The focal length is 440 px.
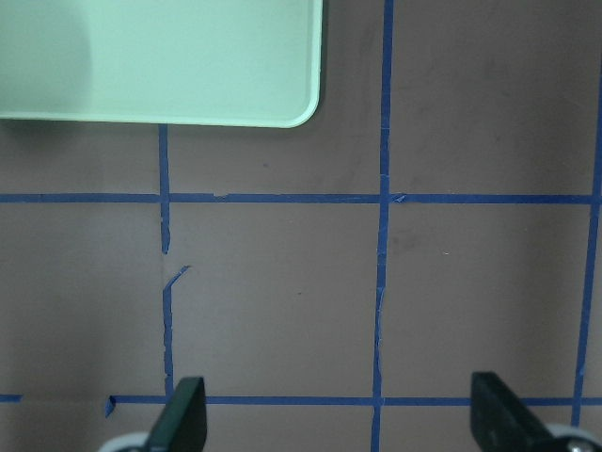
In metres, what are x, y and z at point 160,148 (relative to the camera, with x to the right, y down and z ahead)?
(-0.156, -0.087, 0.479)

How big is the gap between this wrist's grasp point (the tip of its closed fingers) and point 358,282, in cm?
34.4

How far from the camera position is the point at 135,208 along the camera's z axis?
48.7cm

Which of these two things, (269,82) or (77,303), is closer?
(269,82)

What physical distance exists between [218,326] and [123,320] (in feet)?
0.360

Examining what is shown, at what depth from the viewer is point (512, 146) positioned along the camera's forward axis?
480 mm

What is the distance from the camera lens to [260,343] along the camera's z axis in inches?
20.04

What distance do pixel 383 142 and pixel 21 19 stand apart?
1.339ft

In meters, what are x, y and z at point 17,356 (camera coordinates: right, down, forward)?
(-0.334, 0.151, 0.509)

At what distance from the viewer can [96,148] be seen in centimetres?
47.8

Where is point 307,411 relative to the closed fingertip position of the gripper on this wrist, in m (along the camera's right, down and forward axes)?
(-0.006, 0.161, 0.360)

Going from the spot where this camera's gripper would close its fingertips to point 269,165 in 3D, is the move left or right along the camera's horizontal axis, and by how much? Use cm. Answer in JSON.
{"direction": "left", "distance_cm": 4.8}

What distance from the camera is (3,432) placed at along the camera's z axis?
20.56 inches

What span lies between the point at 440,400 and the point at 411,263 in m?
0.172

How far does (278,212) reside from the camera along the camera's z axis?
1.604 feet

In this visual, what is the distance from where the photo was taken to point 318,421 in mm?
522

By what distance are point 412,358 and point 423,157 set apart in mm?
232

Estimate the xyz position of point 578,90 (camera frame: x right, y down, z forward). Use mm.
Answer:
(300, -149, 473)

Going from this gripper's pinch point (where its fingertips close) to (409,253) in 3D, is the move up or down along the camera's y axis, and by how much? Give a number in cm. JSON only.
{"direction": "up", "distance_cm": 2.8}

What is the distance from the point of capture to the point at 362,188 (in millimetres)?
486

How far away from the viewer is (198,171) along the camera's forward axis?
1.583 feet

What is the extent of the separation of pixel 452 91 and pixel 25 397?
0.605 m

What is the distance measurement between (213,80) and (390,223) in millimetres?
249

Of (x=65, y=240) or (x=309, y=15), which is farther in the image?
(x=65, y=240)
